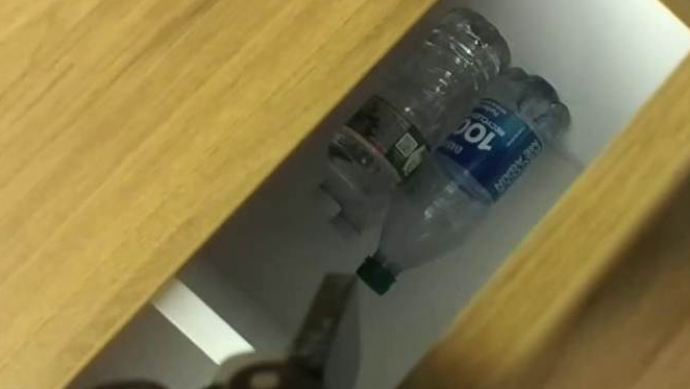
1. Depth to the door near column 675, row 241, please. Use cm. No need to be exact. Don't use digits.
thirteen centimetres
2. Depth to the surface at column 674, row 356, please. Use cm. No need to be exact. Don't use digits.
fourteen centimetres
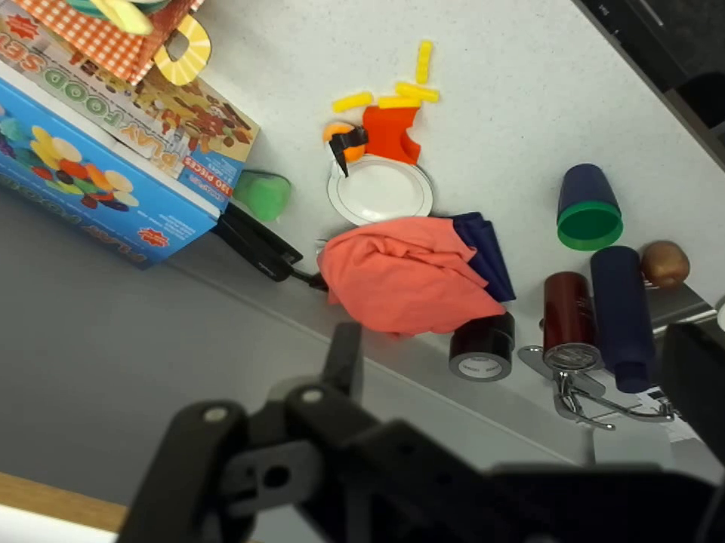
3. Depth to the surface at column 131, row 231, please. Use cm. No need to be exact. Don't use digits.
seventy centimetres
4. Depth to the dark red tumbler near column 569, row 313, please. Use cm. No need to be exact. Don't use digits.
eighty-four centimetres
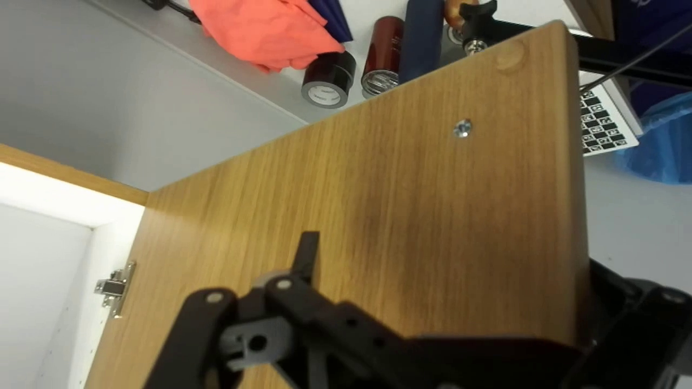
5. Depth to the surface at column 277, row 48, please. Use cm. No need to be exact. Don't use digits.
eighty-eight centimetres
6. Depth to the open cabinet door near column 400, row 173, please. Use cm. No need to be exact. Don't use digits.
seventeen centimetres
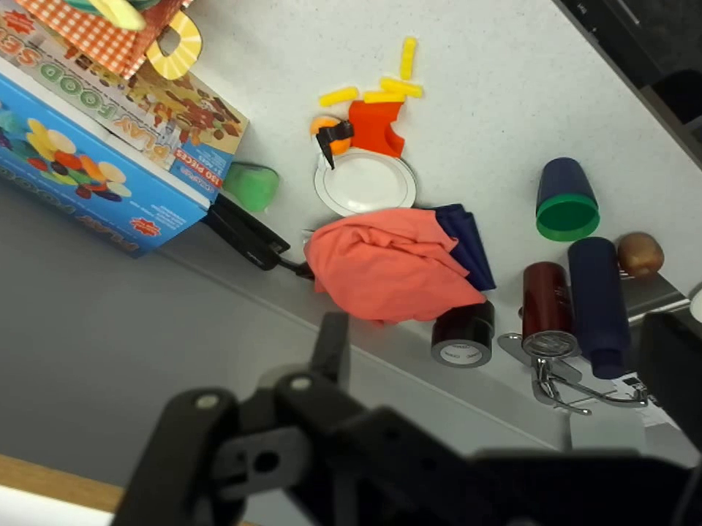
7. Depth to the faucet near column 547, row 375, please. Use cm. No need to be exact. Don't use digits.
one hundred thirteen centimetres
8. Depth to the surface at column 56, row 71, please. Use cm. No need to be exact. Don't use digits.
fifty-eight centimetres
